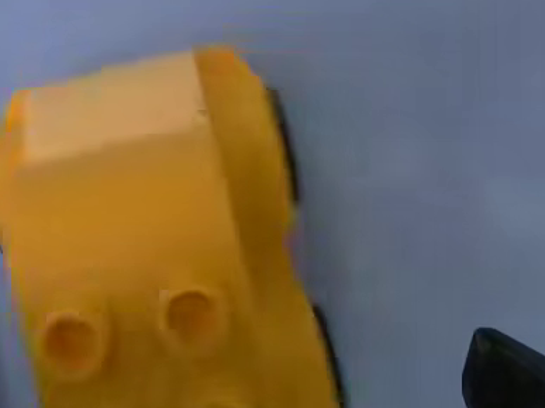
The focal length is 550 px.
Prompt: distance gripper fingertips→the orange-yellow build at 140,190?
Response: 3.2cm

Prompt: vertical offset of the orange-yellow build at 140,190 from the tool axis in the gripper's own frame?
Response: up: 3.0cm

